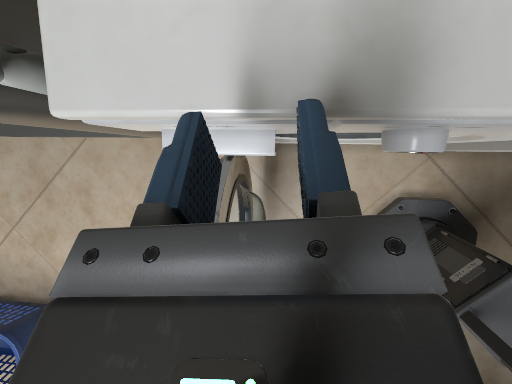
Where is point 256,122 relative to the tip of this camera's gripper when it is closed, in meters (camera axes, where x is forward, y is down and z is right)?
(0.075, -0.028, 0.001)

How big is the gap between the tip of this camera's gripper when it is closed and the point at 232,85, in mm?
66

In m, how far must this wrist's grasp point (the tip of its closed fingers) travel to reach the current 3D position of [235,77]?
0.068

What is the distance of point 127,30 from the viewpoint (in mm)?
178

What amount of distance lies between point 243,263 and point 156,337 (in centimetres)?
2.4

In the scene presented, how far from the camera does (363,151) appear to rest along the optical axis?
97.5cm

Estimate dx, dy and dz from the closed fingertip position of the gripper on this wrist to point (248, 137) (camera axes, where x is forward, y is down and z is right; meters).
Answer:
(0.133, -0.028, -0.007)

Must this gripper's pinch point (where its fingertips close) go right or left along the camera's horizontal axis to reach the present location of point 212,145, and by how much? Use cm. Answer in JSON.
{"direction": "left", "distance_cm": 2.1}

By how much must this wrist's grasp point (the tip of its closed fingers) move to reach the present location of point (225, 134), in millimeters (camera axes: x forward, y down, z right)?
(135, -32, -31)

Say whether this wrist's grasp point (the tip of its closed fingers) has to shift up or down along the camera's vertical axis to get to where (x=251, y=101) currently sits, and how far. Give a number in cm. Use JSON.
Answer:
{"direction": "up", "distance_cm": 3.4}

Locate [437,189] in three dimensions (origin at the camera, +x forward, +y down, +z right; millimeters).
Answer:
(962, -9, 678)

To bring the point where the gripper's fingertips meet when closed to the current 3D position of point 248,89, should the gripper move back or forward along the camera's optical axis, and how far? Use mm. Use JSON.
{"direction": "forward", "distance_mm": 45}

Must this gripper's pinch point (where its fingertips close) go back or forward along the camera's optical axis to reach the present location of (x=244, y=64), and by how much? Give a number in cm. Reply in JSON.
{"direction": "forward", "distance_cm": 4.3}

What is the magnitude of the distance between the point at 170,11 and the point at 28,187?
4.660 ft

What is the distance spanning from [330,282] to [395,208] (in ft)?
3.349

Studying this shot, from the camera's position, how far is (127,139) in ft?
3.567

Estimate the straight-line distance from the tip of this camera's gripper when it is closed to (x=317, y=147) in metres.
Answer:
0.045

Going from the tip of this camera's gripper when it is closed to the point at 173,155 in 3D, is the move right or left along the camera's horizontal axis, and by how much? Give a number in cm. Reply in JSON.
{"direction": "left", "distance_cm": 3.1}

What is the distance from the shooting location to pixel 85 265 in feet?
0.228

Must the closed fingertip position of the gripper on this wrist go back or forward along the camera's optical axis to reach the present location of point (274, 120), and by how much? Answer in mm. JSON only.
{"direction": "forward", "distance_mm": 71}
